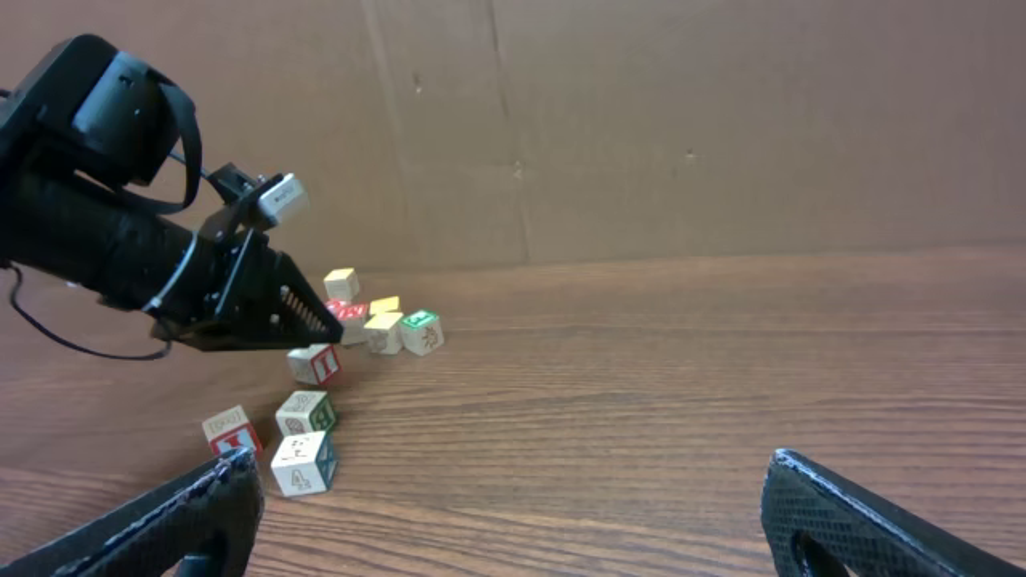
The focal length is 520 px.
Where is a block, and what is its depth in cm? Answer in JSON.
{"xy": [305, 462], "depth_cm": 34.3}
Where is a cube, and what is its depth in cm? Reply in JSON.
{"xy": [305, 415], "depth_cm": 39.0}
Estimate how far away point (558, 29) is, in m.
0.530
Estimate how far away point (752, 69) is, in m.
0.502
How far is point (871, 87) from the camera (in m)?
0.483
